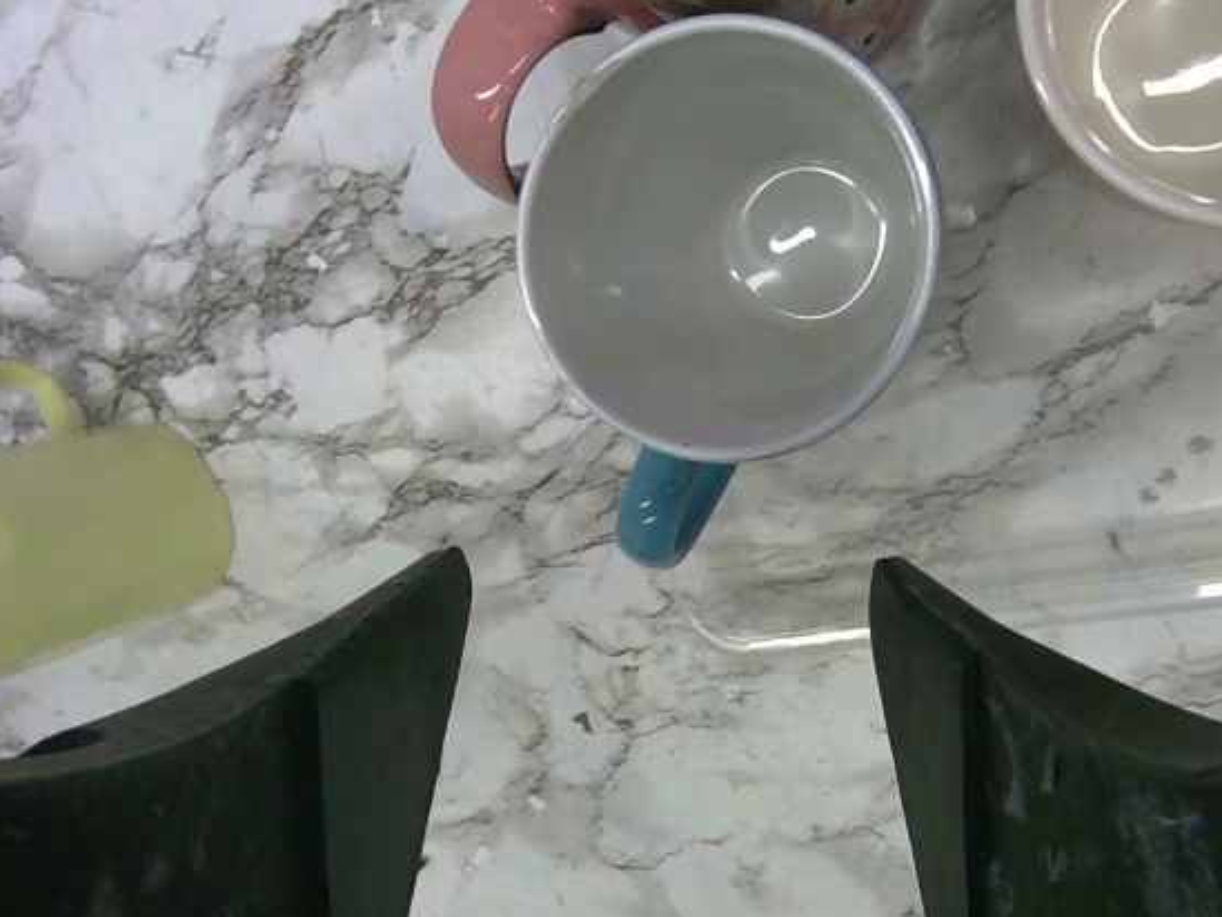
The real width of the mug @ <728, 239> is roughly 8.0 centimeters.
